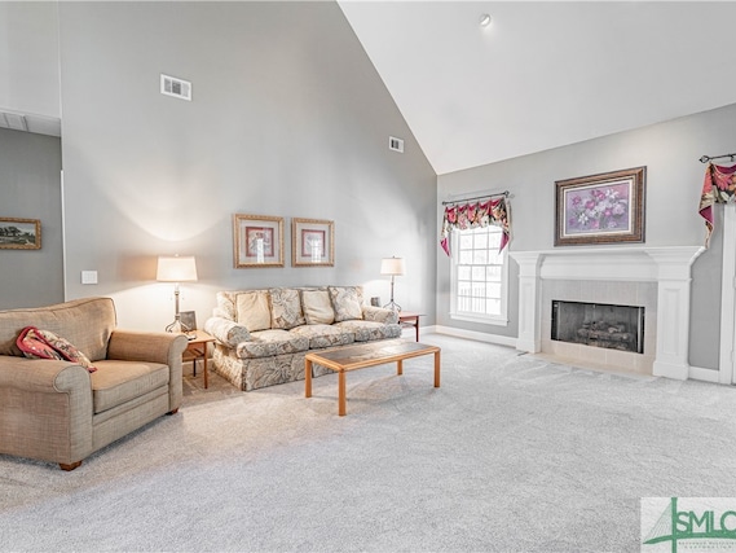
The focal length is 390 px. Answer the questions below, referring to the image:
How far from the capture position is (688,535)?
187 cm

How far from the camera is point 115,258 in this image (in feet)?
13.1

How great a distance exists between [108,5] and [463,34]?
387cm

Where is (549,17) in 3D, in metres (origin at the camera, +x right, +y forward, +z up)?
(1.89, 4.15, 2.70)

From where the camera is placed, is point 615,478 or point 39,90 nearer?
point 615,478

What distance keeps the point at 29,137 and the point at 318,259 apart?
3623 mm

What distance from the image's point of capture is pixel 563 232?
5.30m

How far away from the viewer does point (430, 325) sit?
7057mm

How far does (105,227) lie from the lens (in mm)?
3941

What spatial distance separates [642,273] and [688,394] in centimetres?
139

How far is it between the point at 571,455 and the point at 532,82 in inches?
167

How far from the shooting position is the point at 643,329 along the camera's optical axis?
15.1ft

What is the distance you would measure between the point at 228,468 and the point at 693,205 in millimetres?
5068

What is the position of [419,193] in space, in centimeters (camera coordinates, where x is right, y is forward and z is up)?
(89, 678, 142)

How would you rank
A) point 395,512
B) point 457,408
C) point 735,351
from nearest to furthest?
point 395,512
point 457,408
point 735,351

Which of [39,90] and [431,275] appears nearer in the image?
[39,90]

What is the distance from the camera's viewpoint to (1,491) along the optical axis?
2117 mm

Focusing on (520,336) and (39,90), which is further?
(520,336)

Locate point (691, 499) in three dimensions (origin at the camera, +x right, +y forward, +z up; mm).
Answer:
(1721, 2134, -1186)

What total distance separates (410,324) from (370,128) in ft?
10.4

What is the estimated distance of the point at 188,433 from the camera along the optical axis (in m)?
2.86

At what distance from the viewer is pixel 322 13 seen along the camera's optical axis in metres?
5.33

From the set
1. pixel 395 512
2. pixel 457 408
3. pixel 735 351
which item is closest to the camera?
pixel 395 512
